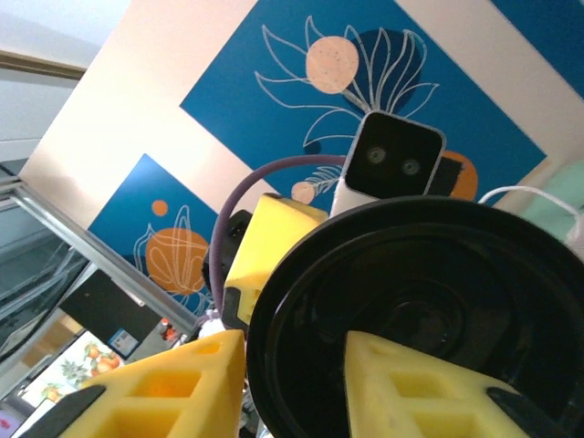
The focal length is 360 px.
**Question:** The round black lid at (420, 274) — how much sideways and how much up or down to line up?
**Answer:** Right 3.5 cm, then up 1.4 cm.

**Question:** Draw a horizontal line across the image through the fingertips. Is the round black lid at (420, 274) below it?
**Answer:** No.

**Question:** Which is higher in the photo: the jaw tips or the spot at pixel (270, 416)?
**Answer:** The jaw tips.

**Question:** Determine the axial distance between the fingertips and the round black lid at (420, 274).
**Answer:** ~1.3 cm.

